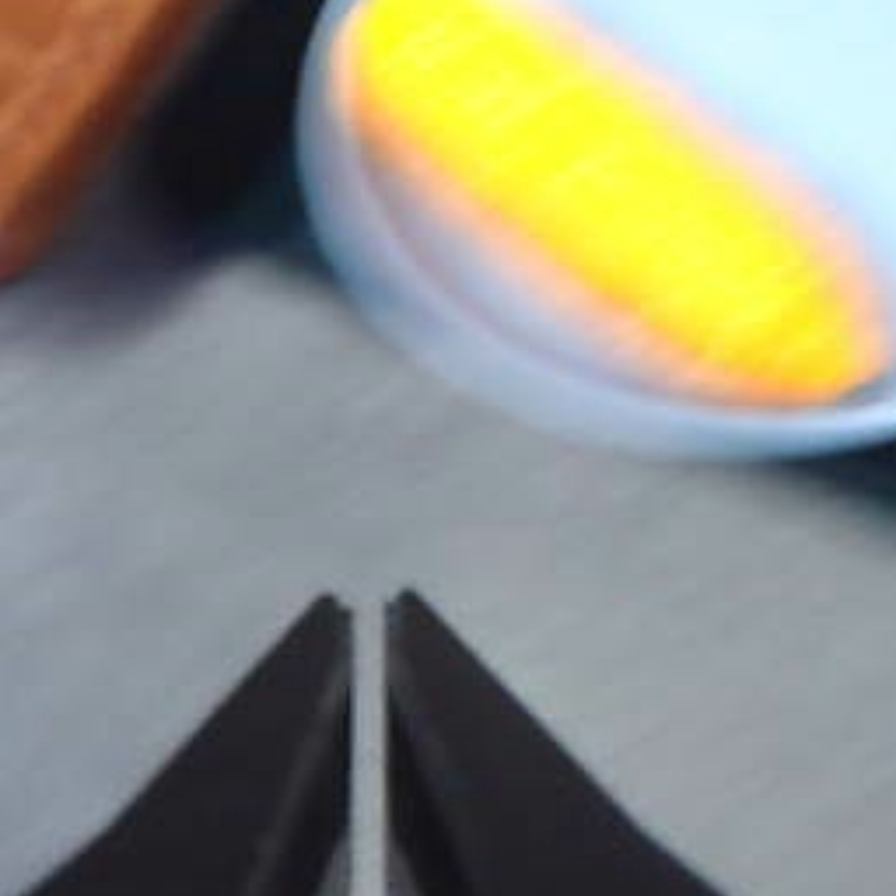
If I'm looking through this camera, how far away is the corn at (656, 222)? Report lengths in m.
0.301m.
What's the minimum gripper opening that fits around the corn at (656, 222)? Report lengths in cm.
4.6cm.
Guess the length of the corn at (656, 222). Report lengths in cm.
13.2cm.
